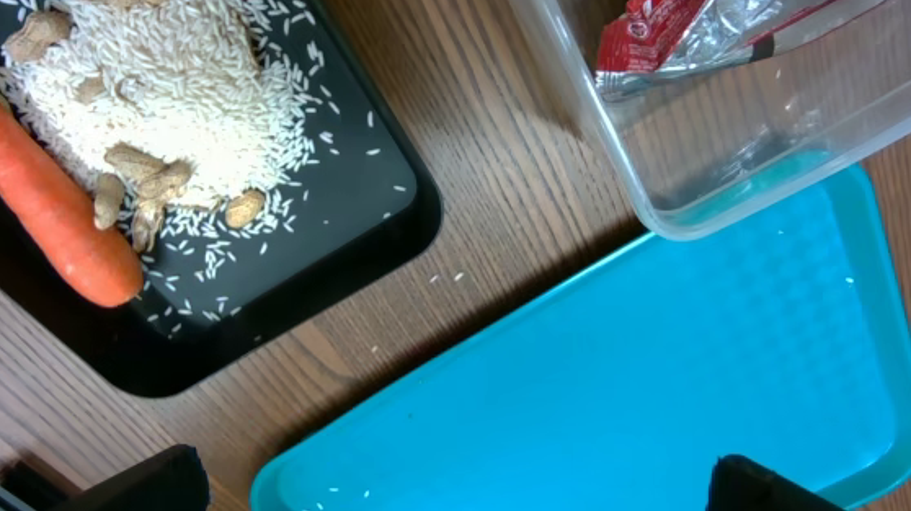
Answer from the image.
Query: tcp to the black tray located at (320, 260) along the approach axis, how far
(Unit: cm) Reply in plain English.
Result: Moving straight along its axis, the tool tip reaches the level of the black tray located at (320, 260) after 19 centimeters.
Query: I need to know whether the carrot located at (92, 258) is less than 10 centimeters from the hand's fingertips. Return a boolean.
Result: False
Query: In 3D, how far are the fingertips from the teal tray located at (516, 467), in cm? Reply in plain English.
Result: From the fingertips, the distance to the teal tray located at (516, 467) comes to 29 centimeters.
Query: Tell me which way, left or right, the TCP should go for the black tray located at (320, 260). Reply in plain English.
Result: The black tray located at (320, 260) lies to the gripper's left.
